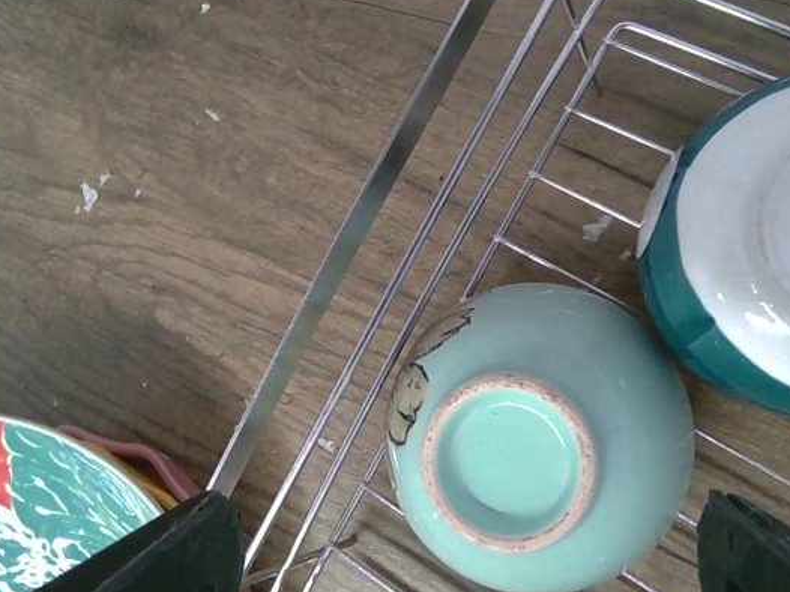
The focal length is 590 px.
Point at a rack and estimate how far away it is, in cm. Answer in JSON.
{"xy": [654, 54], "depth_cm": 25.6}
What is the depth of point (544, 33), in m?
0.268
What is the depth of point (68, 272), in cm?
32.4
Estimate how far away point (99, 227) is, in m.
0.320
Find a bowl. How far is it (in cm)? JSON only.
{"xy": [541, 421], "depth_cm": 17.2}
